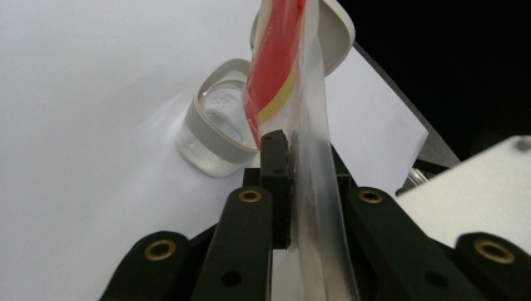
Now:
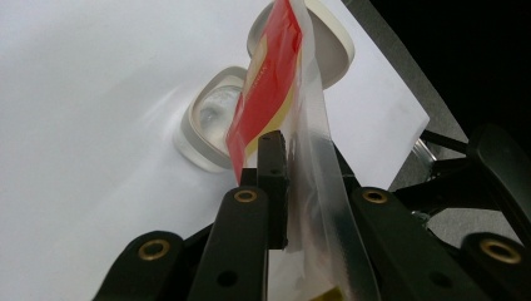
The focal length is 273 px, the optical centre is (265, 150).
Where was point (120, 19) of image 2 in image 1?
[129, 32]
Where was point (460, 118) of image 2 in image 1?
[455, 147]
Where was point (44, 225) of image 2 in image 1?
[36, 227]
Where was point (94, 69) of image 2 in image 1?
[101, 75]
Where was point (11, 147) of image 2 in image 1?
[11, 145]
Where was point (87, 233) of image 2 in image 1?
[81, 238]
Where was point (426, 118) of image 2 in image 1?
[425, 132]
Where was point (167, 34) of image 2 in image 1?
[172, 47]
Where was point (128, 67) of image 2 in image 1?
[134, 74]
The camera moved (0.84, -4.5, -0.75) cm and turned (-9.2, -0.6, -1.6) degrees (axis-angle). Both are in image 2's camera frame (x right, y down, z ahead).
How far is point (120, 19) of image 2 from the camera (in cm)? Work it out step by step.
Same point in image 1: (129, 32)
Lens distortion: small
Without the rotation = (129, 32) rotated by (9.2, 0.6, 1.6) degrees = (125, -28)
Disparity in y = -28 − 19 = -47 px
Pixels from centre = -28 − 150 = -178 px
Depth = (focal length × move down − pixels from centre × move ahead) / disparity = (273 × (-4.5) − (-178) × (-0.75)) / (-47) = (-1228.5 − 133.5) / (-47) = -1362 / (-47) = 29.0 cm
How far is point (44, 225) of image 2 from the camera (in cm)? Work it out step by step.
Same point in image 1: (36, 227)
Lens distortion: small
Without the rotation = (36, 227) rotated by (9.2, 0.6, 1.6) degrees = (46, 175)
Disparity in y = 175 − 225 = -50 px
Pixels from centre = 175 − 150 = 25 px
Depth = (focal length × move down − pixels from centre × move ahead) / disparity = (273 × (-4.5) − 25 × (-0.75)) / (-50) = (-1228.5 − (-18.75)) / (-50) = -1209.75 / (-50) = 24.2 cm
